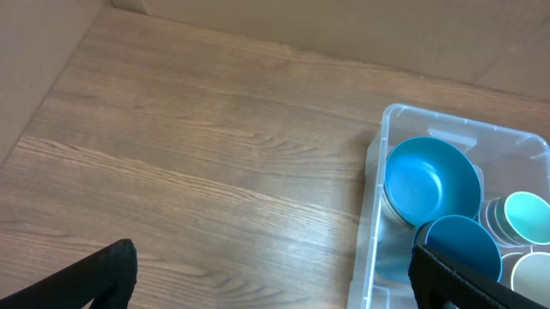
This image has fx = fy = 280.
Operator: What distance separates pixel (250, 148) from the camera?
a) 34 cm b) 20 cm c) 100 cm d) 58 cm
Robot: d) 58 cm
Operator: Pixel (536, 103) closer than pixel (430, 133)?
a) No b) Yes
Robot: a) No
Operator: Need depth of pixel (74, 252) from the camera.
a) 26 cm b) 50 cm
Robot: b) 50 cm
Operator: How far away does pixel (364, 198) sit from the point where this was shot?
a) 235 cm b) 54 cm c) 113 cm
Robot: b) 54 cm
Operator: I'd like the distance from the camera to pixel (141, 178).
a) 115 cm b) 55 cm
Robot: b) 55 cm
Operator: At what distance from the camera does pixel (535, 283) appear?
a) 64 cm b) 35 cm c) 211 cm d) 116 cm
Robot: b) 35 cm
